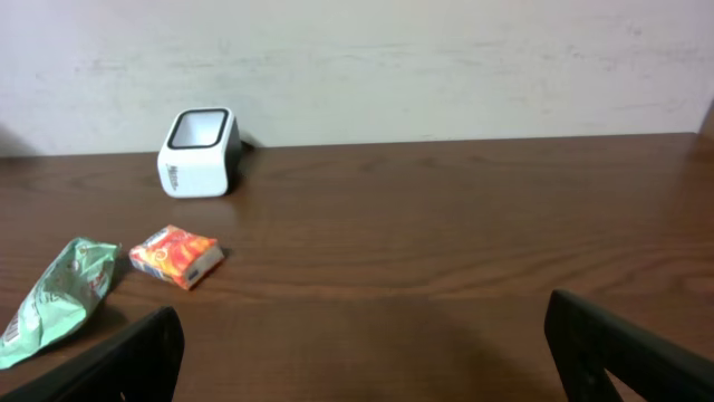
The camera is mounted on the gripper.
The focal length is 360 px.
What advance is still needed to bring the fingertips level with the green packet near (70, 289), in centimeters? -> 16.4 cm
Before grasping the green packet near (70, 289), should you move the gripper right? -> no
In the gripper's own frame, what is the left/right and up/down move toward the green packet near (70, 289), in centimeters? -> 23.3 cm to the left, 11.9 cm down
